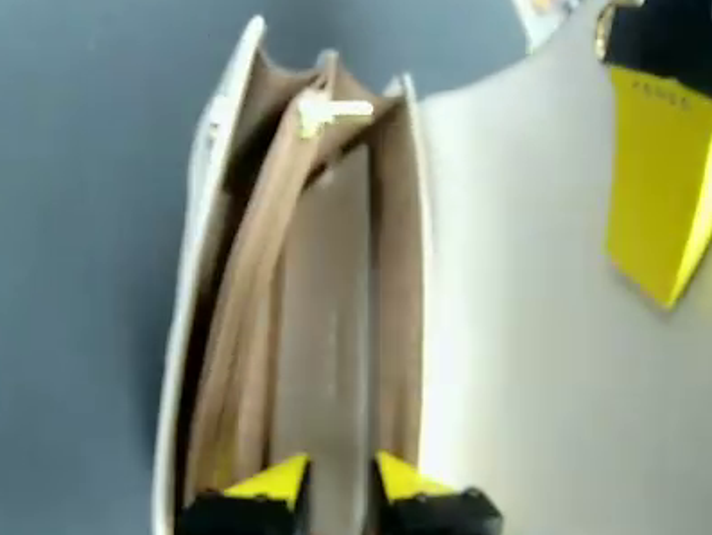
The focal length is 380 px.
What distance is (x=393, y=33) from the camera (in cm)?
29.3

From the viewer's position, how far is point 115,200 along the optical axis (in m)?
0.179

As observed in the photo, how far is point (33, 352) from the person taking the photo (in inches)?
5.72

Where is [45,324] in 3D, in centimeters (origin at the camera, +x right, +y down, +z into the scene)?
(-16.4, 2.4, 15.2)

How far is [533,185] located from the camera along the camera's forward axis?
3.75 inches

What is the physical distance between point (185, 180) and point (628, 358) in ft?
0.712

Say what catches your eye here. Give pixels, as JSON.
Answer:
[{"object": "bag", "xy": [291, 279]}]

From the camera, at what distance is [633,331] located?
0.068 meters

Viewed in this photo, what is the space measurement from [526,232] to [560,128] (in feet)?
0.101

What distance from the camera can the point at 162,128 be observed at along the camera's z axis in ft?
0.642

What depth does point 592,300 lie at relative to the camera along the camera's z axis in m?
0.079

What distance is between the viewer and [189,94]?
0.675 feet

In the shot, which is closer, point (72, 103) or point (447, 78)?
point (72, 103)

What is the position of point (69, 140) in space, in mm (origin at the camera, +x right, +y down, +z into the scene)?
(-164, -80, 168)

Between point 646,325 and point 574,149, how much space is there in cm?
4.6

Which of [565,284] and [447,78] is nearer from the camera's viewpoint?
[565,284]

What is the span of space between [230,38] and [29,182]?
6.31 inches
